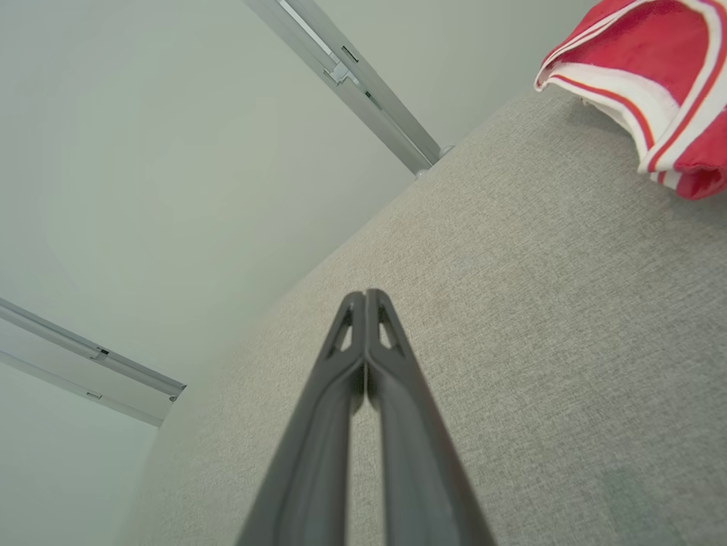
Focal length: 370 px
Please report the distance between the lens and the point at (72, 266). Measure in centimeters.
86.9 cm

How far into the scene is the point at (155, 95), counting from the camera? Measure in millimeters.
663 mm

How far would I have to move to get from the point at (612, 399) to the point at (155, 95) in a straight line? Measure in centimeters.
79.9 cm

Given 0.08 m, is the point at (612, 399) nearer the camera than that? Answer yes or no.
no

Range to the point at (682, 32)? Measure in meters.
0.183 m

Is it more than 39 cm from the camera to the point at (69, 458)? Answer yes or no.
yes

